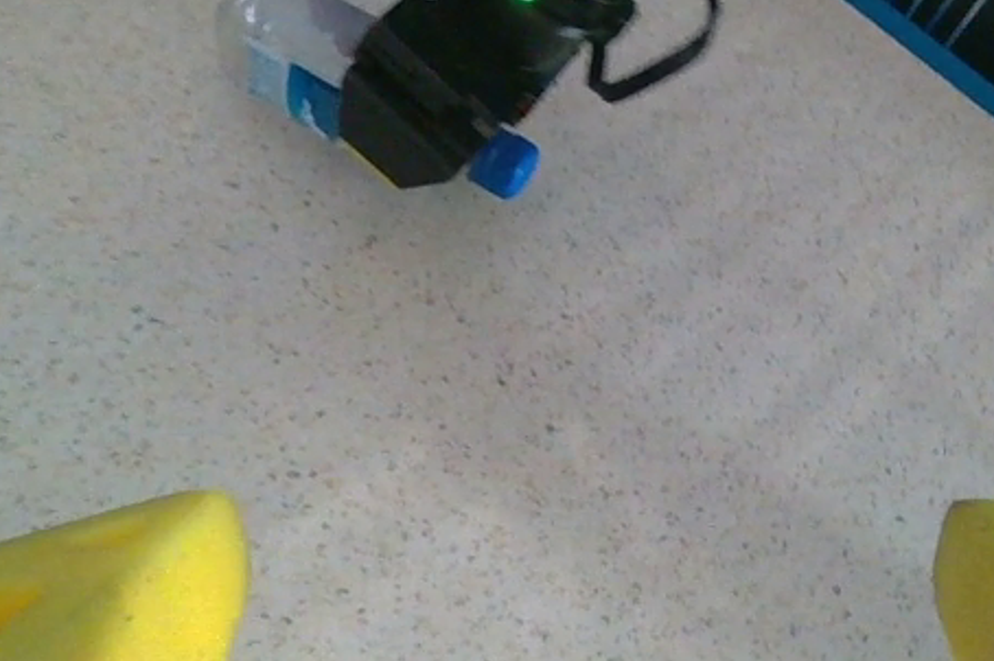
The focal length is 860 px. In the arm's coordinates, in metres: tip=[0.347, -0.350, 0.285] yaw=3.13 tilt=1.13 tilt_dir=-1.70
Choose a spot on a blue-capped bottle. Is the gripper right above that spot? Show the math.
Blue-capped bottle: at (303, 49)
Where the gripper would land: below the image
Gap right in the image ≈ -0.090 m
Gap up in the image ≈ 0.275 m
Image right, in the arm's axes = (cos(yaw), sin(yaw)) = (cos(3.13), sin(3.13)) = (-1.000, 0.012)
Image up, in the arm's axes = (-sin(yaw), cos(yaw)) = (-0.012, -1.000)
Move = gap right × image right + gap up × image up = -0.090 × (-1.000, 0.012) + 0.275 × (-0.012, -1.000) = (0.087, -0.276) m
Target = tip + move = (0.347, -0.350) + (0.087, -0.276) = (0.434, -0.626) m
Distance to move = √(0.087² + (-0.276)²) = 0.289 m
Lined up (within 0.02 m)? 0.289 ≥ 0.02, so no
